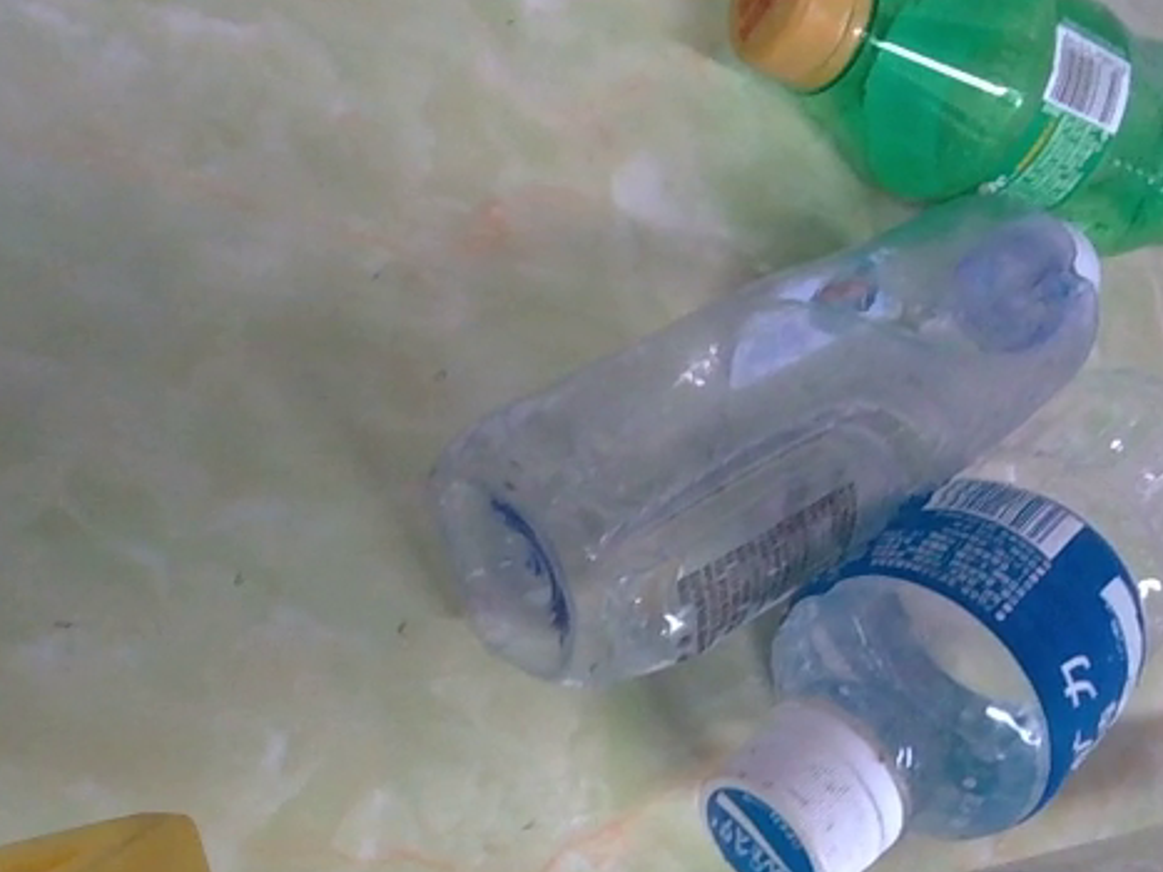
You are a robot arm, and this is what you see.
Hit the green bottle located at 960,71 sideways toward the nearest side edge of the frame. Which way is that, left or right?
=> right
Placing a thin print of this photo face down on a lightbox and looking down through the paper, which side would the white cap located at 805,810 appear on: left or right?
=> left
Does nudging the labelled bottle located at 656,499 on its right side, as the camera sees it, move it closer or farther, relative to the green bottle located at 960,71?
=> farther
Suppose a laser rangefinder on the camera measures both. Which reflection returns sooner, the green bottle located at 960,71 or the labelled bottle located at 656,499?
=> the labelled bottle
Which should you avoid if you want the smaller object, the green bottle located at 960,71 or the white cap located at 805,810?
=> the green bottle
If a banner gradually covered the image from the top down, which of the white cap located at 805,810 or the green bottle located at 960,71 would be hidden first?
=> the green bottle
